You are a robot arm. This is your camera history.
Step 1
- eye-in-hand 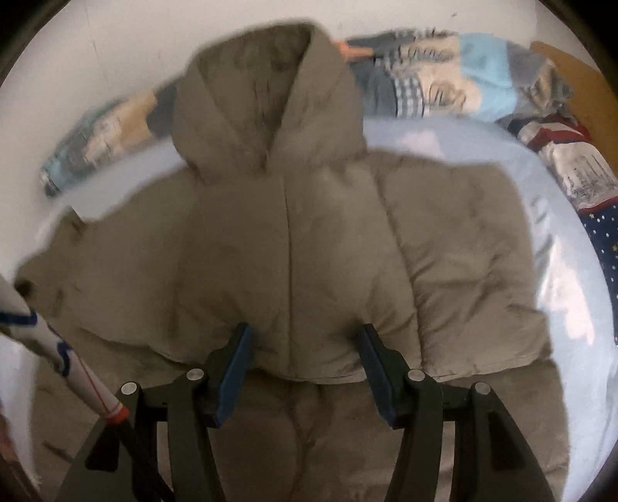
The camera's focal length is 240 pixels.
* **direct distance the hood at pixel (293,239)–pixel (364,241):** 45 millimeters
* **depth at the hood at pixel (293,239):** 154 millimeters
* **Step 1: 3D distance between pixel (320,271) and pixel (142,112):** 583 millimeters
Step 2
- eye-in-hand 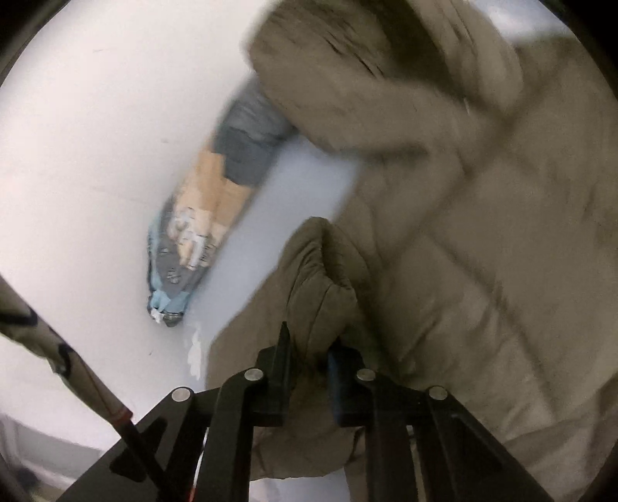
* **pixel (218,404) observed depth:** 62 millimeters
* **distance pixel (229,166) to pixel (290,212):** 175 millimeters
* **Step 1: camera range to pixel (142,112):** 369 millimeters
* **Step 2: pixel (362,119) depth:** 176 millimeters
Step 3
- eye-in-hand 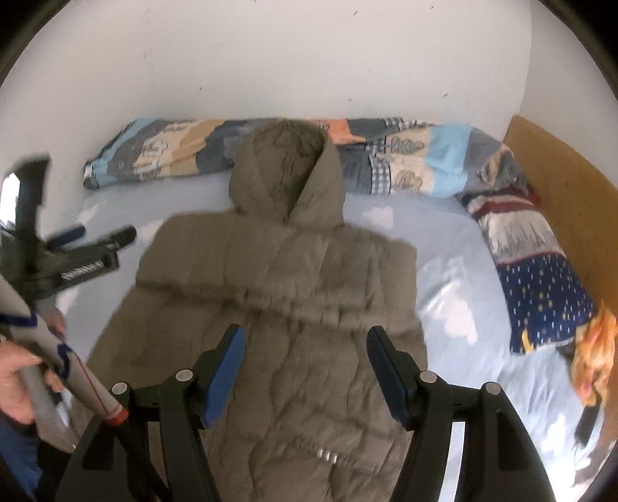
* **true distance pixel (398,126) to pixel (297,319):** 676 millimeters
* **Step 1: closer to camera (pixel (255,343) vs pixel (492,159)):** pixel (255,343)
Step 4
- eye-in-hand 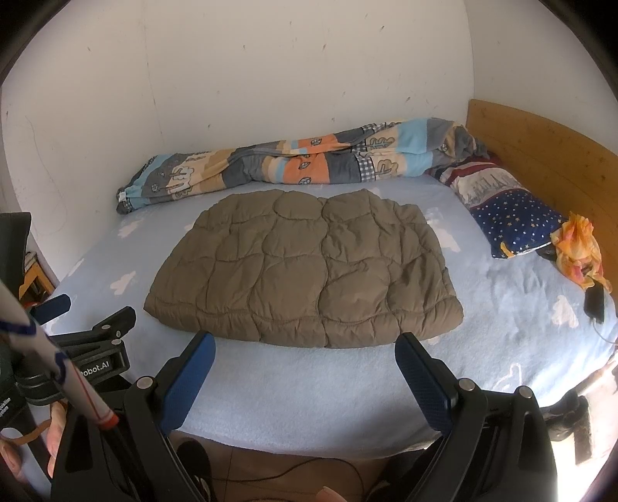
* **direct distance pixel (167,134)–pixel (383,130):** 1278 millimeters
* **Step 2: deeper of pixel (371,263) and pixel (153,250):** pixel (153,250)
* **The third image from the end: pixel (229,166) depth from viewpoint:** 410 millimeters
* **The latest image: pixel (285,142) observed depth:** 970 millimeters
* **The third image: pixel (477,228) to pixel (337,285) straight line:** 547 millimeters
